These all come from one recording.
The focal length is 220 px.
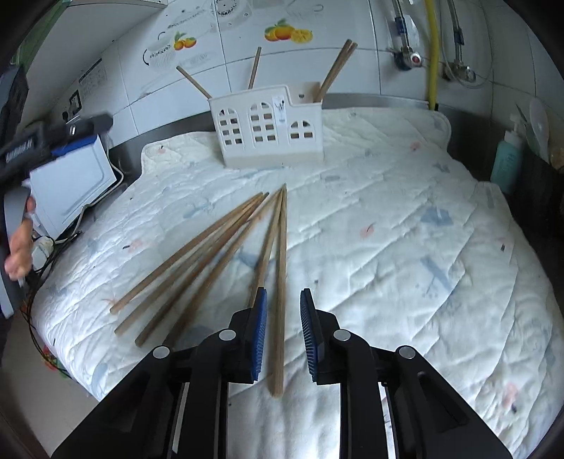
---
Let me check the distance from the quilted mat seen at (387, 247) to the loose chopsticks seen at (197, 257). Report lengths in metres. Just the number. 0.189
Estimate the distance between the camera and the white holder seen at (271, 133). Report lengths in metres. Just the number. 0.330
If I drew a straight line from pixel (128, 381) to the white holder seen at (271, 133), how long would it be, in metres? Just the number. 0.361
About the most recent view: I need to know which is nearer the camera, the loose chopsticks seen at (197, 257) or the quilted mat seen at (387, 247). quilted mat
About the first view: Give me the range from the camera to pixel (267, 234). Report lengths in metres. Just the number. 0.225
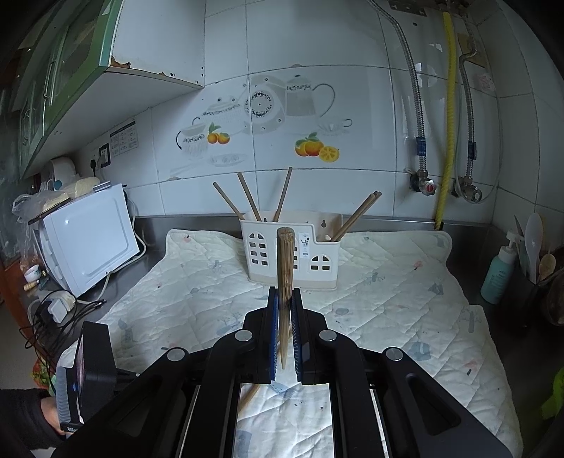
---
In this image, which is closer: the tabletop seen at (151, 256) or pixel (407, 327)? pixel (407, 327)
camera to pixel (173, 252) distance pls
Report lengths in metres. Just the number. 0.600
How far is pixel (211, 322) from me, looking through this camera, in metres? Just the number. 0.352
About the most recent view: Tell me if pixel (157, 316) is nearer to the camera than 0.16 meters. no
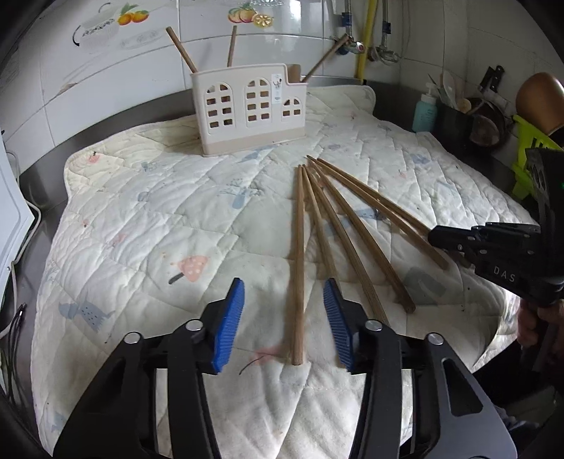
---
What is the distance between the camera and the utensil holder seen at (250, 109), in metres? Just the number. 0.303
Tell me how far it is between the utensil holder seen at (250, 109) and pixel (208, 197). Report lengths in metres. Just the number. 0.166
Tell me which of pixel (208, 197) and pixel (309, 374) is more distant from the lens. pixel (208, 197)
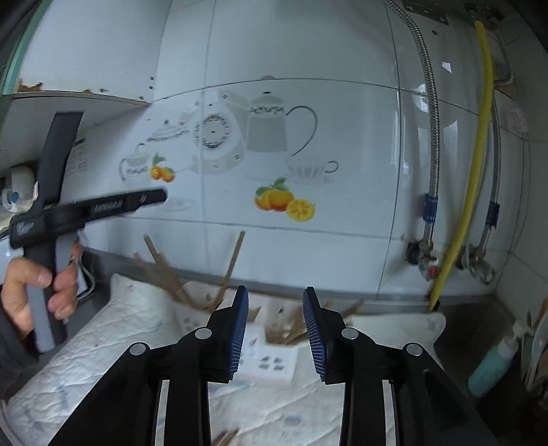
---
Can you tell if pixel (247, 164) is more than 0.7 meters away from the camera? no
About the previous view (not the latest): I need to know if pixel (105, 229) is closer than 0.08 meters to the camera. no
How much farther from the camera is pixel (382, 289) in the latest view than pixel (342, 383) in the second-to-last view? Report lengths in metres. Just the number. 0.254
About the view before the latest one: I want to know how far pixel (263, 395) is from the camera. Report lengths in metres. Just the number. 0.097
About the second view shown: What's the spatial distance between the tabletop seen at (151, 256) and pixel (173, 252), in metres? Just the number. 0.119
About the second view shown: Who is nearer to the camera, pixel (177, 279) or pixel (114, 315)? pixel (114, 315)
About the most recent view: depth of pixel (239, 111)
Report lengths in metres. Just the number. 0.328
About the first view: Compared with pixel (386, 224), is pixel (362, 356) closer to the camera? yes
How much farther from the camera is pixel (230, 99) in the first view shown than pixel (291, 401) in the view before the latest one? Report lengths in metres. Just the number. 0.203
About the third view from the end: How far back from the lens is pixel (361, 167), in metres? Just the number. 0.442
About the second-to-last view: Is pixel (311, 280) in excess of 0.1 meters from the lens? yes
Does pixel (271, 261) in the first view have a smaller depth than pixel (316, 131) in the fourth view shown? yes
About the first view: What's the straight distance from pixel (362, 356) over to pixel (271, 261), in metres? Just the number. 0.137
